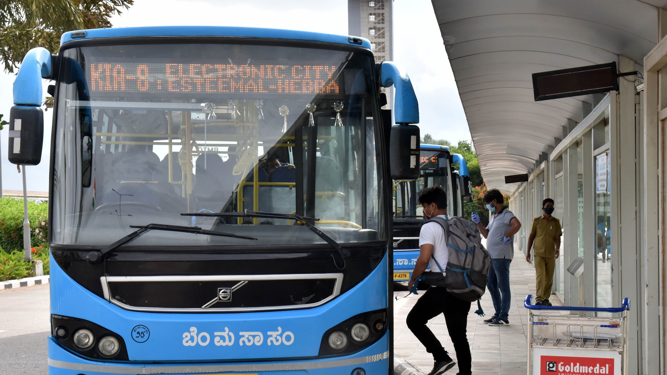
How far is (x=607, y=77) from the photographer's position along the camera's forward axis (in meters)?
6.19

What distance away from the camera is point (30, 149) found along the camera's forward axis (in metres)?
3.88

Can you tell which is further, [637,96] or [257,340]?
[637,96]

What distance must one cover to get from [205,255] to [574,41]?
4.46 metres

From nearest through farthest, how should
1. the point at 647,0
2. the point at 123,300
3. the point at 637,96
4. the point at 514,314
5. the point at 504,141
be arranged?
the point at 123,300 → the point at 647,0 → the point at 637,96 → the point at 514,314 → the point at 504,141

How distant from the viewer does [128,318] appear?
12.5 feet

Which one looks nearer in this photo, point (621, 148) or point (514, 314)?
point (621, 148)

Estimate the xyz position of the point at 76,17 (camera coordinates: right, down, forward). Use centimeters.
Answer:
(-572, -379, 1473)

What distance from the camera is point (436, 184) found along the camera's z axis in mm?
14344

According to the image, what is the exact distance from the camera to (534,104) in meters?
10.2

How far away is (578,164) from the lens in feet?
34.7

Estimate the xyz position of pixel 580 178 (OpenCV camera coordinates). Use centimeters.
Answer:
(384, -14, 1027)

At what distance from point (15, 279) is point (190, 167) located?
15.0 meters

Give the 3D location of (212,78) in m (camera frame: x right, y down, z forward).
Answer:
(-0.76, -0.68, 4.16)

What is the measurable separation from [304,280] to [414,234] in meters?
9.65

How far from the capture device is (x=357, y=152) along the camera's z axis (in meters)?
4.29

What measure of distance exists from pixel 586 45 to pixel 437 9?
5.61 ft

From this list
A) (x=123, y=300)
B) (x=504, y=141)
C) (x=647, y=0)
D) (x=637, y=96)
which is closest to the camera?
(x=123, y=300)

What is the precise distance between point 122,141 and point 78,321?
111 centimetres

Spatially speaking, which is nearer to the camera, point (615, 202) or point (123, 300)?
point (123, 300)

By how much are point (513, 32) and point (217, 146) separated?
12.1ft

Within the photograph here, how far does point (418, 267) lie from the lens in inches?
218

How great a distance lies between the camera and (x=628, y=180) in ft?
20.4
